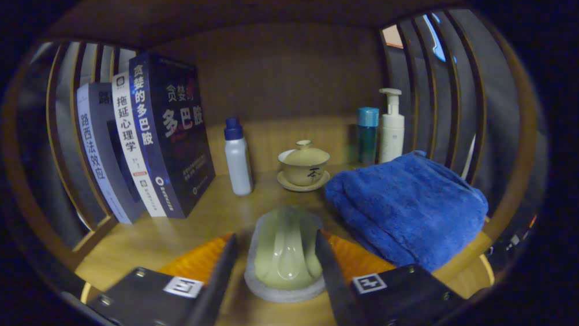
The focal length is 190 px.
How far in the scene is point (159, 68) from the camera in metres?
0.178

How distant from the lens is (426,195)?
0.162 m

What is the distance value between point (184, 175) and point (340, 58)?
387 millimetres

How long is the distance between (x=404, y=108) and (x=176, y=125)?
1.333 ft

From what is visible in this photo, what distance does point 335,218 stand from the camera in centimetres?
22.6

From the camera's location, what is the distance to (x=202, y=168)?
0.323 metres

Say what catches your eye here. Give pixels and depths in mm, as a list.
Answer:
- lidded cup [303,165]: 272 mm
- wooden countertop [180,232]: 206 mm
- pale green spoon [284,251]: 120 mm
- books [151,139]: 189 mm
- blue towel [407,211]: 140 mm

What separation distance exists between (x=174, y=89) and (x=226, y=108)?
5.01 inches

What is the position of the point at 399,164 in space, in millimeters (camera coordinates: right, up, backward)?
(155, -2, -234)

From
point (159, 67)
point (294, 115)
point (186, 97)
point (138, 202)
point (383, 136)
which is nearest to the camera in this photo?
point (159, 67)

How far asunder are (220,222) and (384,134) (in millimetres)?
317

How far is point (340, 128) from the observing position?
0.382 m

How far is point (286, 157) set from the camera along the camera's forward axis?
0.300 m

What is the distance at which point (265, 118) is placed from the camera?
36.0 cm

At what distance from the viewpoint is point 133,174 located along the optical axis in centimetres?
20.1

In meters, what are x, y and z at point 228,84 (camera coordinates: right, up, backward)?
(-0.116, 0.176, -0.325)

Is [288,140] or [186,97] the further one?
[288,140]

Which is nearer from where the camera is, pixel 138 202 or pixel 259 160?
pixel 138 202
